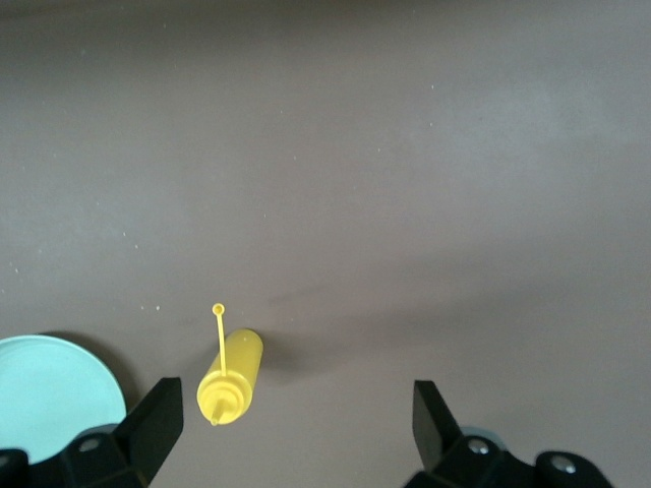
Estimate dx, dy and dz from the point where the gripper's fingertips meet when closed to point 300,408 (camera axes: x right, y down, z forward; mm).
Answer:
(-23, 143, 325)

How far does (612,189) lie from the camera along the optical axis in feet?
1.675

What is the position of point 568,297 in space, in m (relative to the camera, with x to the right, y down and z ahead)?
(0.315, 0.068, 0.512)

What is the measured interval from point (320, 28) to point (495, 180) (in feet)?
0.934

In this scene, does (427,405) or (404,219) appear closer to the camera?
(427,405)

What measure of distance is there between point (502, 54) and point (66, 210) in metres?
0.562

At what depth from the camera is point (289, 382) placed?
1.595 ft

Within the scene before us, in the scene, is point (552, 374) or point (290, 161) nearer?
point (290, 161)

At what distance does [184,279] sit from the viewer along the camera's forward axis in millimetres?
470

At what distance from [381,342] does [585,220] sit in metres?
0.310

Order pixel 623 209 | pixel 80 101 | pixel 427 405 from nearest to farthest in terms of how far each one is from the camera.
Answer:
1. pixel 427 405
2. pixel 80 101
3. pixel 623 209

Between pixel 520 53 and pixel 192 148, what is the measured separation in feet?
1.388

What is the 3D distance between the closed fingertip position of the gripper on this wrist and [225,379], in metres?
0.198

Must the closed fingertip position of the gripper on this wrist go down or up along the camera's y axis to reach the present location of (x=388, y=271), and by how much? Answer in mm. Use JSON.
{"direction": "up", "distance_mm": 27}

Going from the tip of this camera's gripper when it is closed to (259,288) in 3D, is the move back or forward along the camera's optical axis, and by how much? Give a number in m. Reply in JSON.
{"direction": "forward", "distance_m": 0.314}

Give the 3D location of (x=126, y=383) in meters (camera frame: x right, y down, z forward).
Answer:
(-0.243, 0.166, 0.470)

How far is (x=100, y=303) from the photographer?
1.519 feet

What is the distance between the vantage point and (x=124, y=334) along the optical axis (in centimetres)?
46.7

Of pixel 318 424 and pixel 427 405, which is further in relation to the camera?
pixel 318 424

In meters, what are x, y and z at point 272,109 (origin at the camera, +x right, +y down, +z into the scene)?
(-0.067, -0.163, 0.468)

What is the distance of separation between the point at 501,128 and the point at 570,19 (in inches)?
6.49

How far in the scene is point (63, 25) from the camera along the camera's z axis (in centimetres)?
44.4

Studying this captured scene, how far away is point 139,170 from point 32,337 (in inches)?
8.70

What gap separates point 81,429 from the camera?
462 millimetres

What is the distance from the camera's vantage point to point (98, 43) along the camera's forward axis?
1.471 ft

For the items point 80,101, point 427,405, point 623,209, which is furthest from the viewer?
point 623,209

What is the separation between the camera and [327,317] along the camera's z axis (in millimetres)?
485
